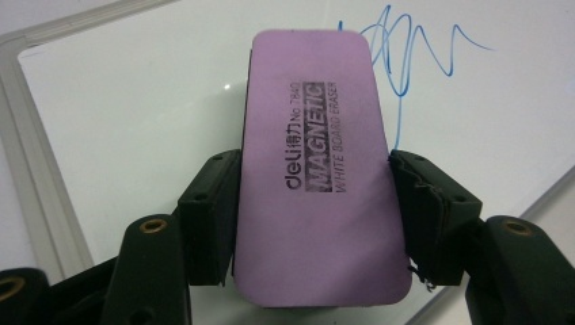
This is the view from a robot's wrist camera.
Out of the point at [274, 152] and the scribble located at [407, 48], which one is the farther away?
I'd go with the scribble located at [407, 48].
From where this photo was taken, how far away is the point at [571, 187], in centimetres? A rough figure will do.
Around 15 cm.
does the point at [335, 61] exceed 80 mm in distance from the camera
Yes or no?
yes
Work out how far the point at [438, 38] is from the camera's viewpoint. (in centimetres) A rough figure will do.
Maybe 20 cm.
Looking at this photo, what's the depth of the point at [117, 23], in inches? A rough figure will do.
The depth is 8 in.
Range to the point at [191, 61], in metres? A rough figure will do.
That's 0.18 m.
